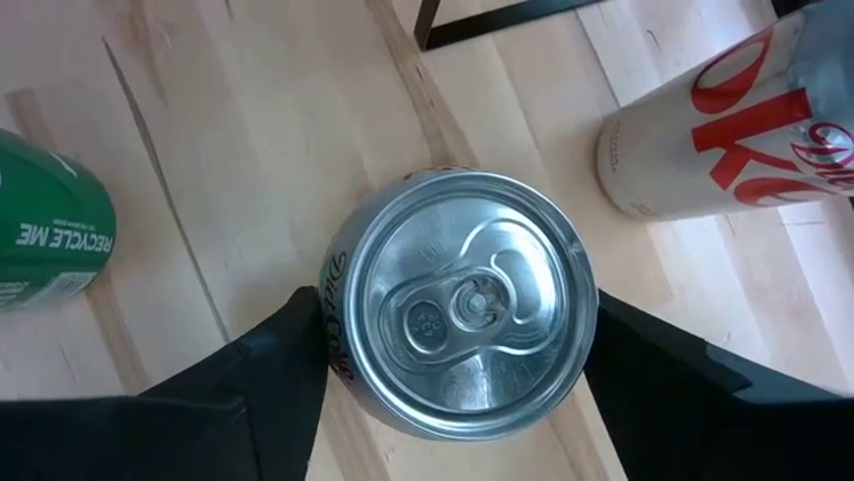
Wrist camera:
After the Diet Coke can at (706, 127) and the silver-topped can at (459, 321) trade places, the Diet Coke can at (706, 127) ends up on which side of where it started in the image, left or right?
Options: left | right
left
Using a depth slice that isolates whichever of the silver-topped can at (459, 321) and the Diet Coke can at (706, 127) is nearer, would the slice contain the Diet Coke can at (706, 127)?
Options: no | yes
no
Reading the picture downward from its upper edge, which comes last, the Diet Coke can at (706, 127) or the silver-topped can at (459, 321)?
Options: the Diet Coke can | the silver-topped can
the silver-topped can
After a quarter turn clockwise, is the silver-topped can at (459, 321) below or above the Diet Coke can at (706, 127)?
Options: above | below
above
